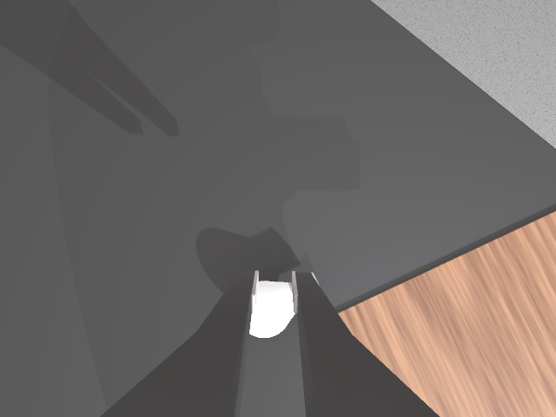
<question>how far forward must the claw go to be level with the bulb</question>
<answer>2 cm</answer>
<question>how far forward must the claw go to be level with the point at (8, 399)</question>
<answer>4 cm</answer>
<question>how far forward must the claw go to be level with the point at (548, 187)</question>
<answer>6 cm</answer>
<question>how far forward must the claw go to be level with the point at (350, 305)</question>
<answer>5 cm</answer>
<question>lateral offset of the point at (350, 305) from the gripper fingers?</question>
<answer>4 cm to the right</answer>
<question>Alignment to the bulb, two components please: lateral and vertical.</question>
<answer>0 cm to the left / 3 cm down</answer>
